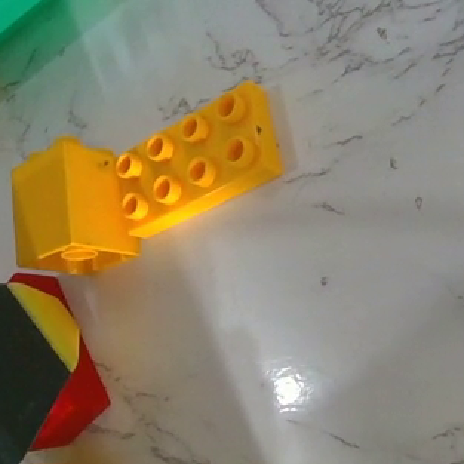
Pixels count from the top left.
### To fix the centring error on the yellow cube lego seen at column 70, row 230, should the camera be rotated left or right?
left

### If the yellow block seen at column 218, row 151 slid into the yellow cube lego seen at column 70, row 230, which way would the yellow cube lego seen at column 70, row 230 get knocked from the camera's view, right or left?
left

